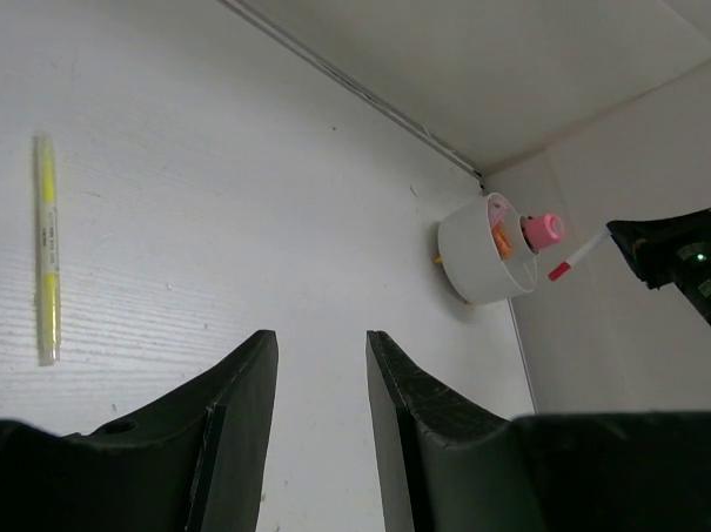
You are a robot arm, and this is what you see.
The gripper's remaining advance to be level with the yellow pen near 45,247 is 117 mm.
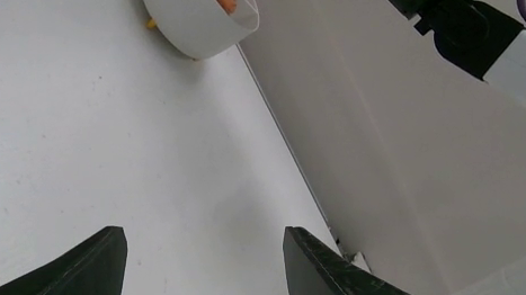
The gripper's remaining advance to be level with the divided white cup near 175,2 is 400 mm.
